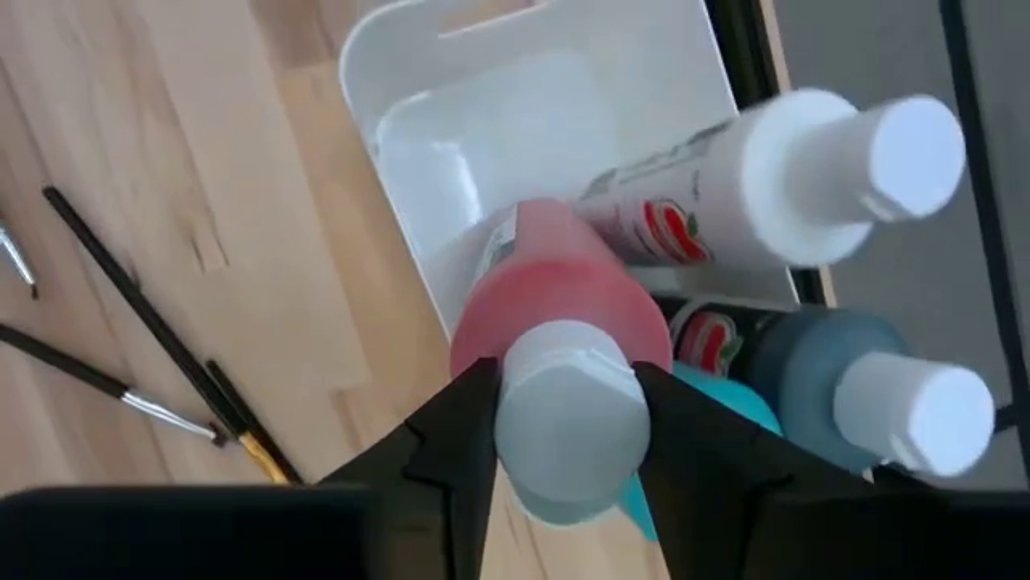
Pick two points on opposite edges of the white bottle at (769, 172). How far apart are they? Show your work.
Real size ≈ 4.7 cm
Opposite edges: (744, 113), (810, 266)
Size in pixels = √((810 − 744)² + (266 − 113)²) = 167 px
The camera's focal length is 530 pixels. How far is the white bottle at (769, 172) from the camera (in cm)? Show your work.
Distance from the camera = focal length × real size / size in pixels = 530 × 4.7 / 167 = 14.9 cm
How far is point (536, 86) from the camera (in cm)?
26.6
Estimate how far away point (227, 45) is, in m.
0.233
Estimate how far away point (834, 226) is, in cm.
13.8
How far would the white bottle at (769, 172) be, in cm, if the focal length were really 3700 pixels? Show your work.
Distance from the camera = focal length × real size / size in pixels = 3700 × 4.7 / 167 = 104.1 cm
